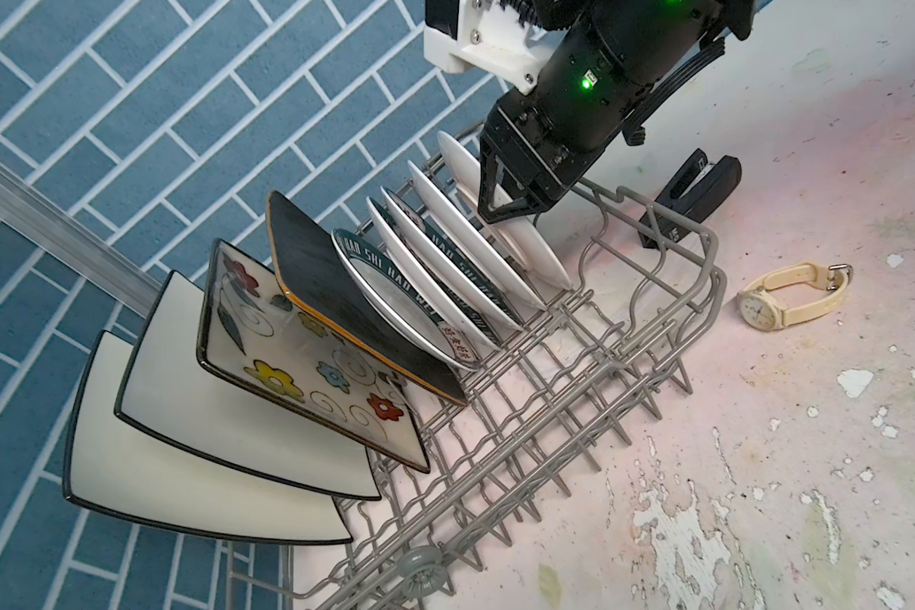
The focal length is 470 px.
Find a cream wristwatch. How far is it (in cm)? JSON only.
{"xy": [767, 314], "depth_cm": 34.6}
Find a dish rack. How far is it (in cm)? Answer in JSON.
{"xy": [631, 308], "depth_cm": 42.0}
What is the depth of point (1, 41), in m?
0.437
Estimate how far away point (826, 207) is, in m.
0.382
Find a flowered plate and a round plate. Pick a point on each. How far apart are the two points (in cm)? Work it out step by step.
Flowered plate: pixel (266, 346), depth ≈ 37.5 cm
Round plate: pixel (519, 235), depth ≈ 38.6 cm
Difference across the image ≈ 21.8 cm
Depth difference = 38.6 - 37.5 = 1.1 cm
Straight-line distance = sqrt(difference across the image^2 + depth difference^2) = sqrt(21.8^2 + 1.1^2) = 21.8 cm
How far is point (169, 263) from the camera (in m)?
0.591
